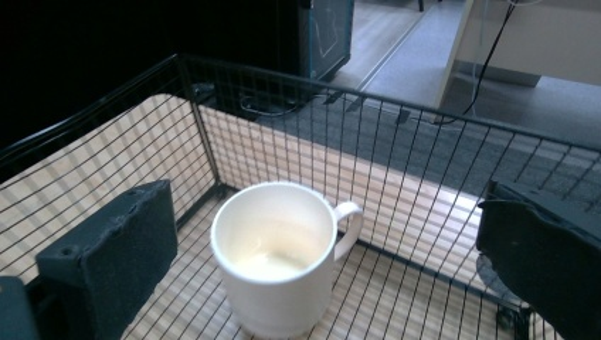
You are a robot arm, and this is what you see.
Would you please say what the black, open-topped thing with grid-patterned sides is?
A basket

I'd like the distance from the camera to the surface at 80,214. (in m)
0.35

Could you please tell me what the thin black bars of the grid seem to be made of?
They seem to be made of metal wire.

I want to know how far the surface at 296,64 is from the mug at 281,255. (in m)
1.21

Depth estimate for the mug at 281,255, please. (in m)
0.28

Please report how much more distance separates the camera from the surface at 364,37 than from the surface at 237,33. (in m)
1.03

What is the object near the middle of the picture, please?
A mug

